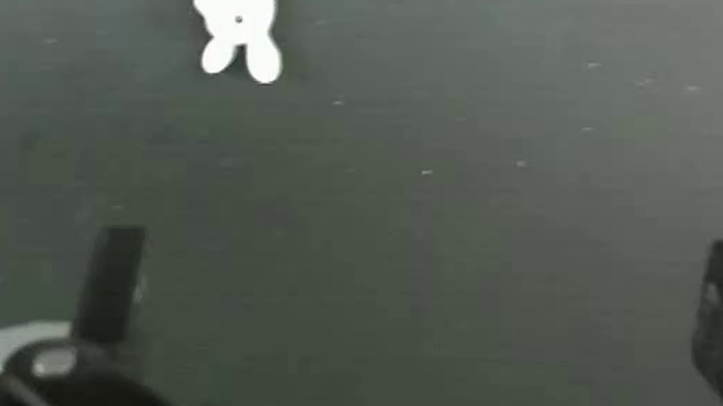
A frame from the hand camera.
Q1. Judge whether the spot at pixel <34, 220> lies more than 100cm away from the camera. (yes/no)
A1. no

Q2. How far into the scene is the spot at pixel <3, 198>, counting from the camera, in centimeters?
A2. 48.7cm

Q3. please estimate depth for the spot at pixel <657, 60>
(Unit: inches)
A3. 19.6in

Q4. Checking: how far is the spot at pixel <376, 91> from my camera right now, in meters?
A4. 0.488m

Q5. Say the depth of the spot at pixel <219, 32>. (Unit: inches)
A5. 17.3in

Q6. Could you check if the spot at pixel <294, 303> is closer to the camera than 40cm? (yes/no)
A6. no

